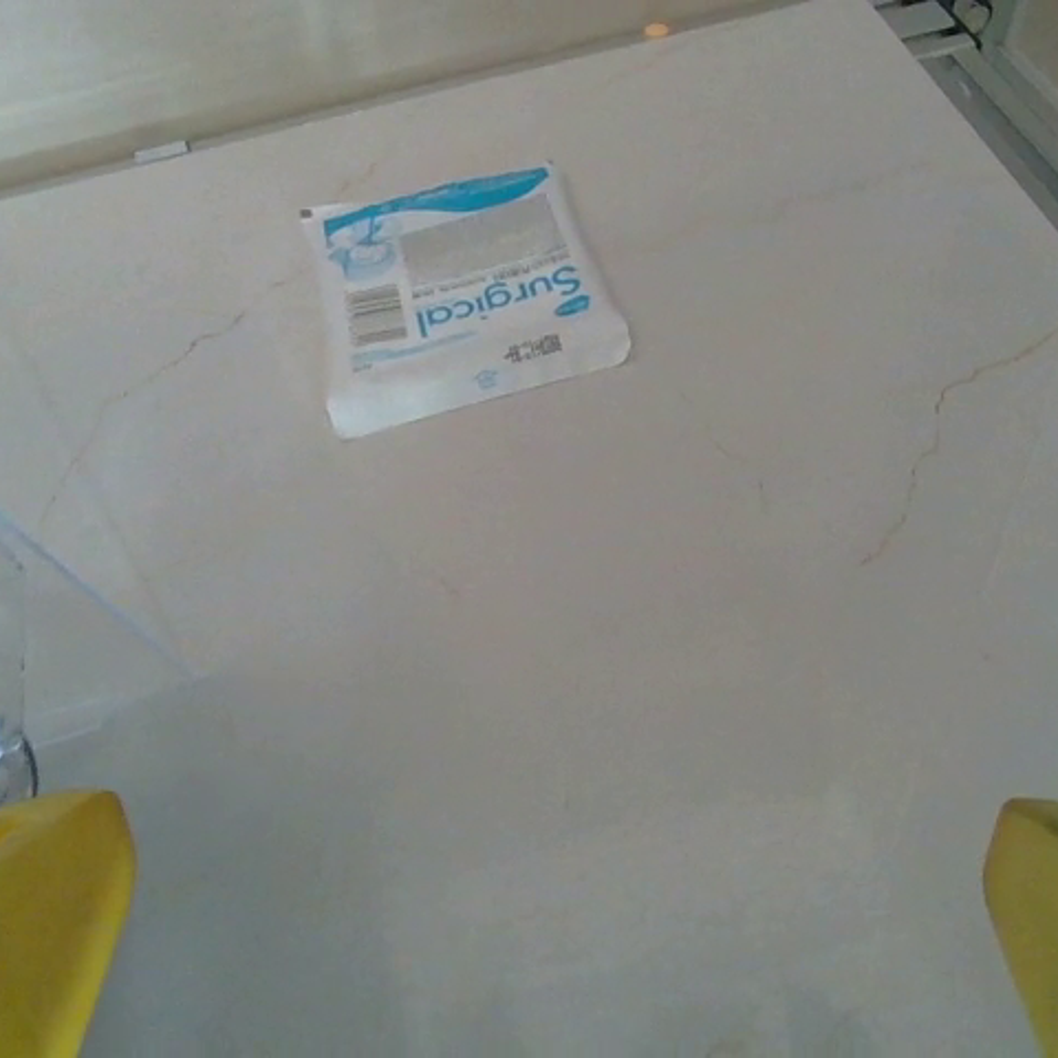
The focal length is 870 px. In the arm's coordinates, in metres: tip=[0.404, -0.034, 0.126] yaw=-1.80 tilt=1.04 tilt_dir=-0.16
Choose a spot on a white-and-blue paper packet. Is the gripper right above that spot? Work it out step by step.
White-and-blue paper packet: pixel (463, 298)
Where the gripper would land: (617, 962)
Offset right in the image ≈ -0.045 m
Offset up in the image ≈ 0.206 m
Image right, in the arm's axes = (cos(yaw), sin(yaw)) = (cos(-1.80), sin(-1.80)) = (-0.227, -0.974)
Image up, in the arm's axes = (-sin(yaw), cos(yaw)) = (0.974, -0.227)
Move = offset right · image right + offset up · image up = -0.045 · (-0.227, -0.974) + 0.206 · (0.974, -0.227) = (0.211, -0.003) m
Target = tip + move = (0.404, -0.034) + (0.211, -0.003) = (0.615, -0.037) m
Distance to move = √(0.211² + (-0.003)²) = 0.211 m
Lined up (within 0.02 m)? 0.211 ≥ 0.02, so no
